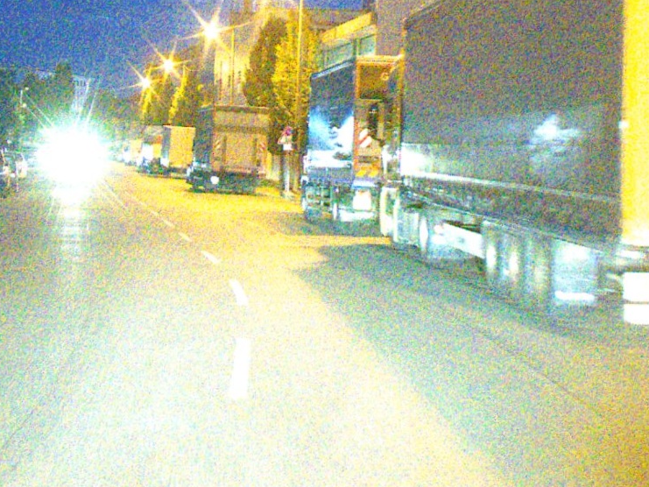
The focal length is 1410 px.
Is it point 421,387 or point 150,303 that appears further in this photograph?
point 150,303

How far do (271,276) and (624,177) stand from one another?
25.1 feet

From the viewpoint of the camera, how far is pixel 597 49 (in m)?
12.9

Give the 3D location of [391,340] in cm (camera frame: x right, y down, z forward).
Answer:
(59, 81, 1259)

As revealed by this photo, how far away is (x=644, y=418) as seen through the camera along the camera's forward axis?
886 cm

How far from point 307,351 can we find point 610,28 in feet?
12.8

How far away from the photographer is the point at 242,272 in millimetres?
19231

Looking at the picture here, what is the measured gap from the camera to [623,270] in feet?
40.4

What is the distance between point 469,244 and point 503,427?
11.3 metres

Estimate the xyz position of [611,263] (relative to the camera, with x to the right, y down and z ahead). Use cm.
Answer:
(269, 17, 1339)

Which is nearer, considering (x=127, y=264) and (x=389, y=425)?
(x=389, y=425)

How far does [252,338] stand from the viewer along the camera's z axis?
41.0ft

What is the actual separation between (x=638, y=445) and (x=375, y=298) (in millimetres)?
8299

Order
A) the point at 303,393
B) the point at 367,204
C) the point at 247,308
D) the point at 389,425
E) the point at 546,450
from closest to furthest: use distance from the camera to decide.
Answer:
the point at 546,450, the point at 389,425, the point at 303,393, the point at 247,308, the point at 367,204

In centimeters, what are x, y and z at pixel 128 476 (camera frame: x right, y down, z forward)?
(-96, 109, 696)

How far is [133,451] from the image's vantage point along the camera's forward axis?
7514mm

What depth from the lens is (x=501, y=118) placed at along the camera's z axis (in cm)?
1736

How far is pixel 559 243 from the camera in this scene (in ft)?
48.1

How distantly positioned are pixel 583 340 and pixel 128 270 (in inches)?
332

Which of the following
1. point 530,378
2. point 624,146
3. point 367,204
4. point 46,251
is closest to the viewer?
point 530,378

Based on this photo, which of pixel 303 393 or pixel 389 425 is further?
pixel 303 393

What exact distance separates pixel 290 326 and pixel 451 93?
333 inches

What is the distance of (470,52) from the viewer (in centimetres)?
1942
